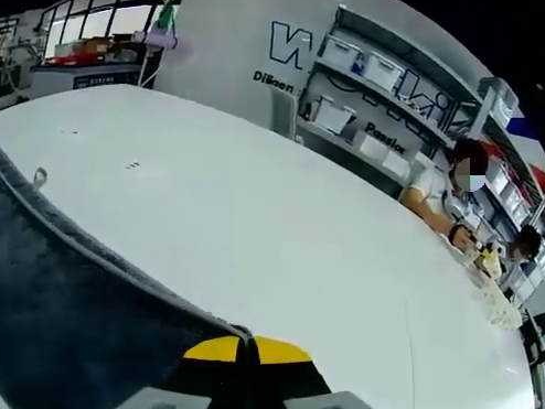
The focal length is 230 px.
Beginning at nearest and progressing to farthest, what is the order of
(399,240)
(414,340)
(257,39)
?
(414,340), (399,240), (257,39)

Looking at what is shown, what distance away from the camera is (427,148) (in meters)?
2.08

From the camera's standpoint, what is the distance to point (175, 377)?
6.0cm

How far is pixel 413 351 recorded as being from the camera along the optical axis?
225mm

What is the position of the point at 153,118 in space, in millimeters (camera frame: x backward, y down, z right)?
(-519, -234, -303)

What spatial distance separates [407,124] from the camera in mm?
2043

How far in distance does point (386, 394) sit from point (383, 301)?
14.3 cm

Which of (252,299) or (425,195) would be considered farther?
(425,195)

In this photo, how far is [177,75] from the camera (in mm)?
2158

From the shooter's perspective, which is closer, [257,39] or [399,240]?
[399,240]

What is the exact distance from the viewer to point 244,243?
276mm

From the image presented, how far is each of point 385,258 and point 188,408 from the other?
1.379ft

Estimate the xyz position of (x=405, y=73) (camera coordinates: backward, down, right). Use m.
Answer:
(-1.829, -1.382, 1.410)

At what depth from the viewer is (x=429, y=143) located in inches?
80.94

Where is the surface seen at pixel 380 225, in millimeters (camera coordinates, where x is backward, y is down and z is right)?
(-507, 45, 257)

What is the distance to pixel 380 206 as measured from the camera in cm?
62.2

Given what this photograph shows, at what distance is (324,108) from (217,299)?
1.92 m

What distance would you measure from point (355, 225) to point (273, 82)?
216.4cm

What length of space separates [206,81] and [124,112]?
6.712ft

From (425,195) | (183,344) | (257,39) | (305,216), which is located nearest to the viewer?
(183,344)

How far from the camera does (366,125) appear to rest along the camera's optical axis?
7.105 feet

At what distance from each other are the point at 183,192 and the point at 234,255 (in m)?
0.13

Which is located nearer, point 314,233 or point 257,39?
point 314,233
